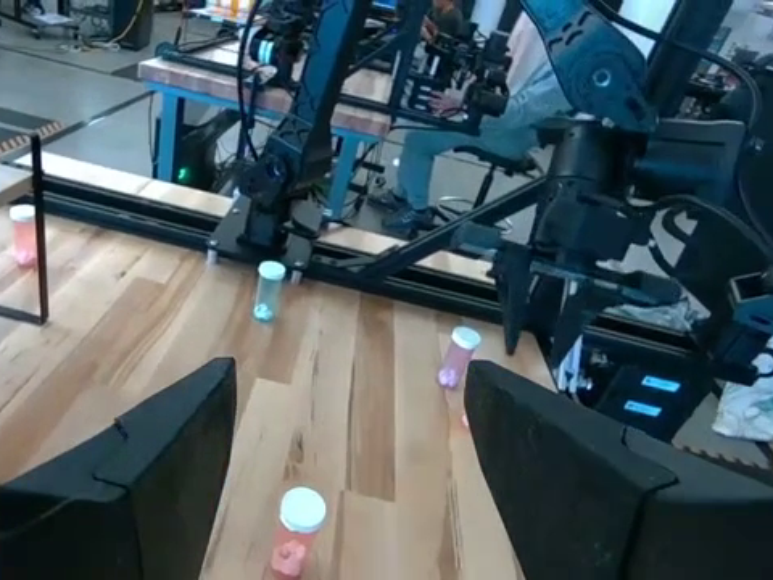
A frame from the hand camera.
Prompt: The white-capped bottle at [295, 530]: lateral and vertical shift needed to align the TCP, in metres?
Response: left: 0.021, down: 0.174

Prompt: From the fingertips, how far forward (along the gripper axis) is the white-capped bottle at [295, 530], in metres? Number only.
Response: 0.138

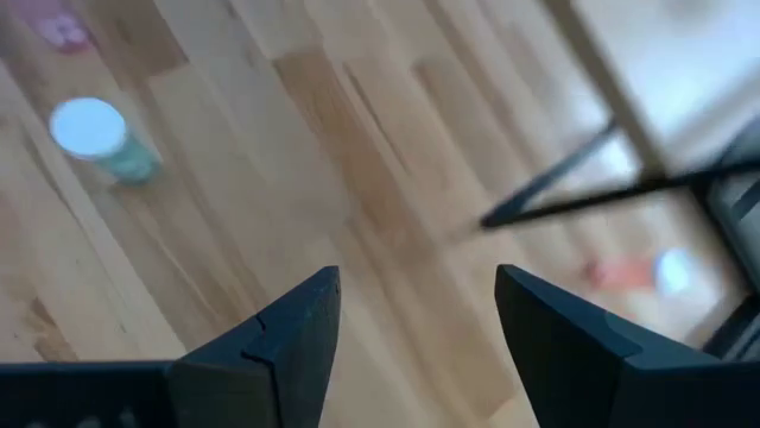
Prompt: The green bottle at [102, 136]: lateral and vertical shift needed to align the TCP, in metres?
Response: left: 0.138, up: 0.029

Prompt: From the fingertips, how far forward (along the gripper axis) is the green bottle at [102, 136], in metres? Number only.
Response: 0.075

